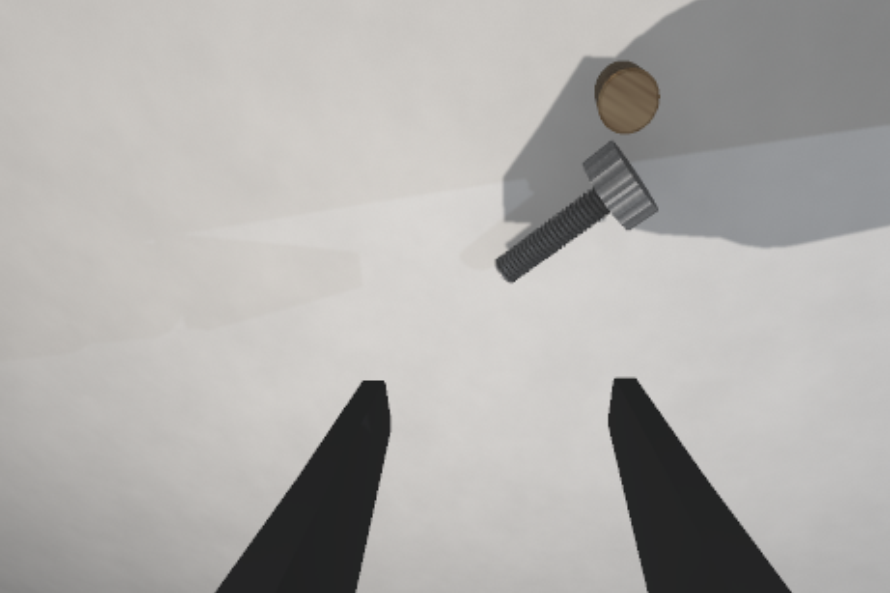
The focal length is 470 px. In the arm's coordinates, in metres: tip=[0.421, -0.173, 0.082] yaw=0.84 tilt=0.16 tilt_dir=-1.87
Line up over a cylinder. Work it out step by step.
Cylinder: pixel (626, 97)
Going straight down, the gripper lands at: (529, 254)
Error right in the image: about 0.037 m
Error up in the image: about 0.073 m
Image right, in the arm's axes = (cos(yaw), sin(yaw)) = (cos(0.84), sin(0.84)) = (0.667, 0.745)
Image up, in the arm's axes = (-sin(yaw), cos(yaw)) = (-0.745, 0.667)
Move = error right * image right + error up * image up = 0.037 * (0.667, 0.745) + 0.073 * (-0.745, 0.667) = (-0.030, 0.076) m
Target = tip + move = (0.421, -0.173) + (-0.030, 0.076) = (0.391, -0.097) m
Distance to move = sqrt((-0.030)^2 + 0.076^2) = 0.082 m
Lined up before the move (within 0.02 m)? 0.082 >= 0.02, so no
